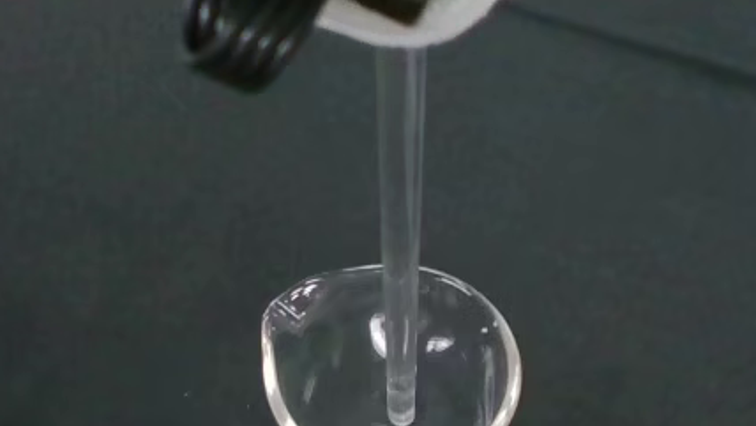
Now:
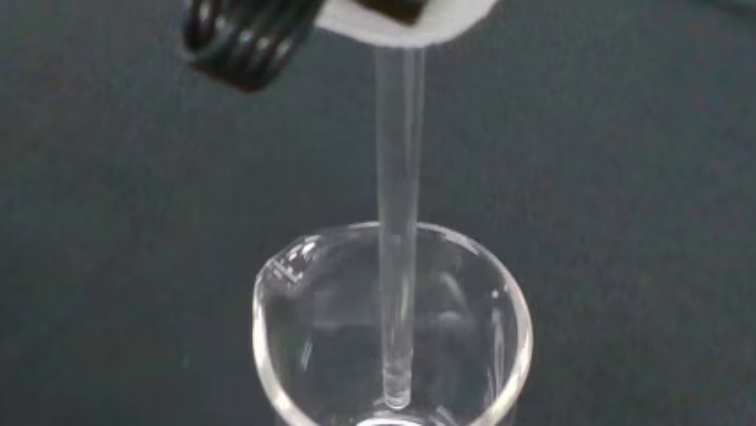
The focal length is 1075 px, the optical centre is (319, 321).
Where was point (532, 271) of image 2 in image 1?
[513, 309]
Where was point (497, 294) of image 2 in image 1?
[486, 331]
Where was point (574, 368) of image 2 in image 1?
[553, 398]
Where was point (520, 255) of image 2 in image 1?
[499, 292]
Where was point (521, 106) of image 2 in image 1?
[497, 153]
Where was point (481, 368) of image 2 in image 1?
[471, 400]
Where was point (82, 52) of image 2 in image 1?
[78, 99]
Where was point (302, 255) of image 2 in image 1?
[304, 295]
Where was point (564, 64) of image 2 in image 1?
[535, 114]
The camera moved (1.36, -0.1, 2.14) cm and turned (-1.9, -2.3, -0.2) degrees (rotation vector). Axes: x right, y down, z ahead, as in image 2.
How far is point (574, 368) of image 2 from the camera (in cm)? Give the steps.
Same point in image 1: (553, 398)
Lens distortion: small
Without the rotation = (553, 398) rotated by (1.9, 2.3, 0.2) degrees = (598, 364)
Disparity in x = 598 - 574 = 24 px
Pixels from centre = 598 - 319 = 279 px
Depth = (focal length * move right - pixels from centre * move ahead) / disparity = (1075 * 1.36 - 279 * 2.14) / 24 = (1462 - 597.06) / 24 = 864.94 / 24 = 36.0 cm
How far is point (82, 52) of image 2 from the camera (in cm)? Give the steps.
Same point in image 1: (78, 99)
Lens distortion: small
Without the rotation = (78, 99) rotated by (1.9, 2.3, 0.2) degrees = (122, 63)
Disparity in x = 122 - 82 = 40 px
Pixels from centre = 122 - 319 = -197 px
Depth = (focal length * move right - pixels from centre * move ahead) / disparity = (1075 * 1.36 - (-197) * 2.14) / 40 = (1462 - (-421.58)) / 40 = 1883.58 / 40 = 47.1 cm
